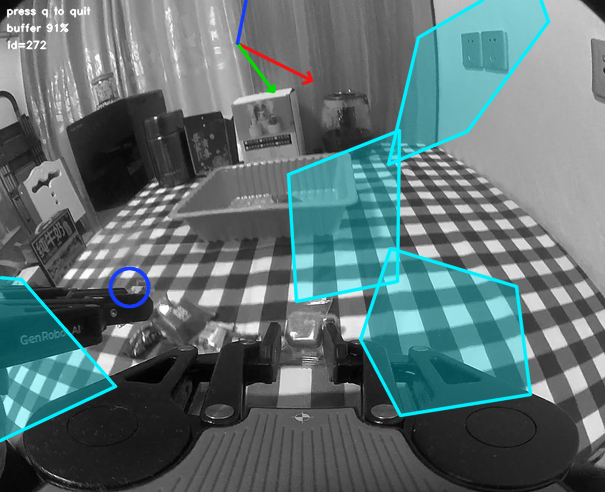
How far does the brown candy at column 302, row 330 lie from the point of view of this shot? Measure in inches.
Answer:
5.3 inches.
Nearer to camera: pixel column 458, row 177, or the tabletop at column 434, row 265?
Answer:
The tabletop at column 434, row 265.
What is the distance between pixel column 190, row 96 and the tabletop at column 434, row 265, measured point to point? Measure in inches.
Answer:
63.5 inches.
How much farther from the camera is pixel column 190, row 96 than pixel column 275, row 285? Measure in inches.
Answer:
39.5 inches.
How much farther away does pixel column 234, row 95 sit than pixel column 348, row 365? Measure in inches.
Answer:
49.7 inches.
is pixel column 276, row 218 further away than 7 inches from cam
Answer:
Yes.
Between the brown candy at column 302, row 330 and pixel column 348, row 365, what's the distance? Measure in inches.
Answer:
1.9 inches.
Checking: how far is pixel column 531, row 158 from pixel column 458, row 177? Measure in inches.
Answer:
7.5 inches.
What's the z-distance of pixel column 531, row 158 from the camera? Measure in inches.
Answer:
14.0 inches.
